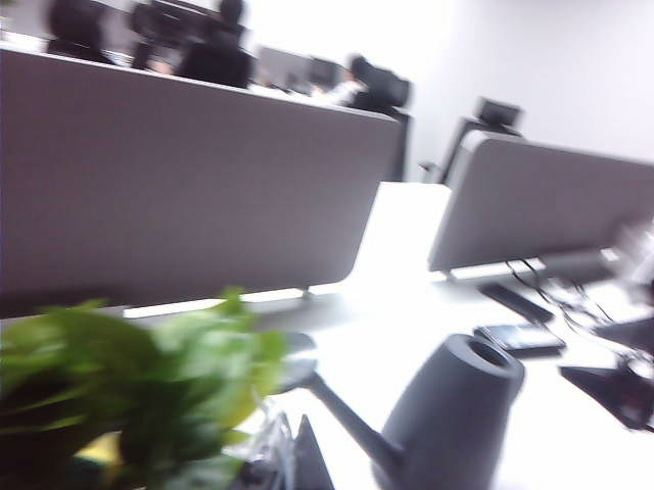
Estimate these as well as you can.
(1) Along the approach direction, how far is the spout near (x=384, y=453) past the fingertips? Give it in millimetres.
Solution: Around 225 millimetres
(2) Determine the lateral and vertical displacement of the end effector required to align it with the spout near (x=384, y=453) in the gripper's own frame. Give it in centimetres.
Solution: Right 5.3 centimetres, down 30.5 centimetres
